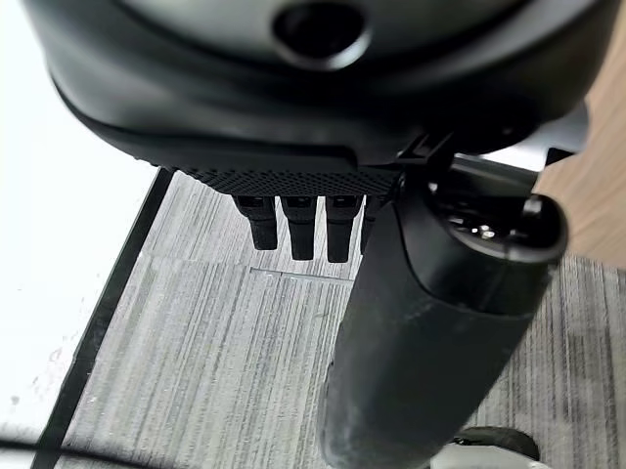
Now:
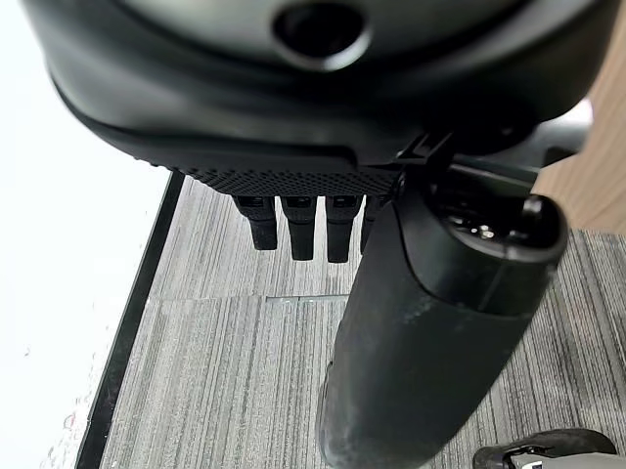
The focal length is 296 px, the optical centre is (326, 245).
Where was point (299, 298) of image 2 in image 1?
[281, 274]
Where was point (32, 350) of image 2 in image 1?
[25, 287]
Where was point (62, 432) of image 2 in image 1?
[47, 364]
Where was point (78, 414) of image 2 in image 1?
[64, 350]
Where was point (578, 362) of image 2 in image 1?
[528, 373]
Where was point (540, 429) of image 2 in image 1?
[479, 427]
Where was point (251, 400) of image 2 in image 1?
[223, 360]
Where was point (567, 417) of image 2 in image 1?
[507, 421]
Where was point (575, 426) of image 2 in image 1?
[512, 430]
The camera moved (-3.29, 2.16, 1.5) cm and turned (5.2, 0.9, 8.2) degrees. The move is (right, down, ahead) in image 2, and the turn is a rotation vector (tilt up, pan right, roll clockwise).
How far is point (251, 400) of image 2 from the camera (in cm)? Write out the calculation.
Match in image 1: (223, 360)
Lens distortion: small
With the camera's turn undone = (223, 360) rotated by (-5.2, -0.9, -8.2) degrees = (234, 408)
Parallax in x = 234 − 251 = -17 px
Pixels from centre = 234 − 326 = -92 px
Depth = (focal length × move right − pixels from centre × move ahead) ÷ parallax = (296 × (-3.29) − (-92) × 1.5) ÷ (-17) = (-973.84 − (-138)) ÷ (-17) = -835.84 ÷ (-17) = 49.2 cm
